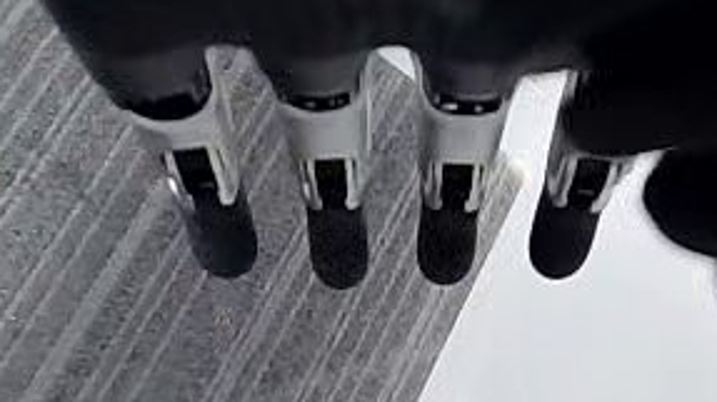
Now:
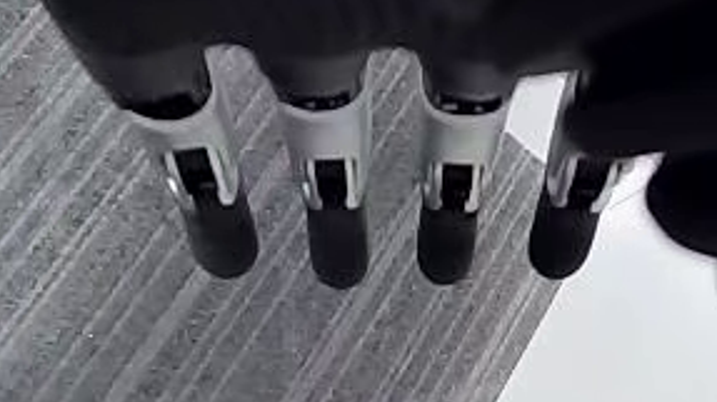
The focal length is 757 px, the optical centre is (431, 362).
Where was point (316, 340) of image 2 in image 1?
[248, 312]
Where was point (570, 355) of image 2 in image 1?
[503, 311]
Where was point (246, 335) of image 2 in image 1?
[176, 311]
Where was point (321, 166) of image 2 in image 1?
on the gripper
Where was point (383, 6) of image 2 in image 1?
on the gripper
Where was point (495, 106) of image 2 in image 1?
on the gripper
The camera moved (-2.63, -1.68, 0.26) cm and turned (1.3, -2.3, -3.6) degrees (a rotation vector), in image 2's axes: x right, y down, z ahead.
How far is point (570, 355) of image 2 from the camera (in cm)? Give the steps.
In image 1: (503, 311)
Lens distortion: small
With the camera's turn undone = (503, 311) rotated by (-1.3, 2.3, 3.6) degrees = (536, 334)
Parallax in x = 536 - 570 = -34 px
Pixels from centre = 536 - 431 = 105 px
Depth = (focal length * move right - pixels from centre * move ahead) / parallax = (757 * (-2.63) - 105 * 0.26) / (-34) = (-1990.91 - 27.3) / (-34) = -2018.21 / (-34) = 59.4 cm
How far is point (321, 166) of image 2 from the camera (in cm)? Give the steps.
In image 1: it moves with the camera, so can't triangulate
Depth by eye ~ 14.5 cm
